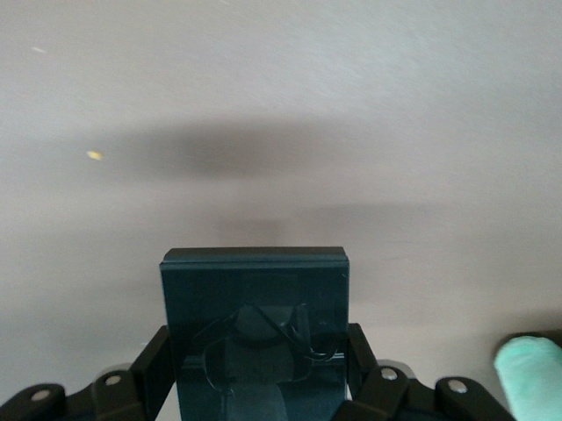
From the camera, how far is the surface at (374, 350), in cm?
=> About 23.3 cm.
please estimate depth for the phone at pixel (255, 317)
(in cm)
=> About 12.9 cm.
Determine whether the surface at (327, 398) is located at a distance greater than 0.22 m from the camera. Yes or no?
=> No.
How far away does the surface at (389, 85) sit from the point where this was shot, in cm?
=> About 18.3 cm.
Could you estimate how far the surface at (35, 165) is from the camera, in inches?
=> About 7.9 in.
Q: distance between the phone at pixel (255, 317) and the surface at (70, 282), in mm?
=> About 160 mm.
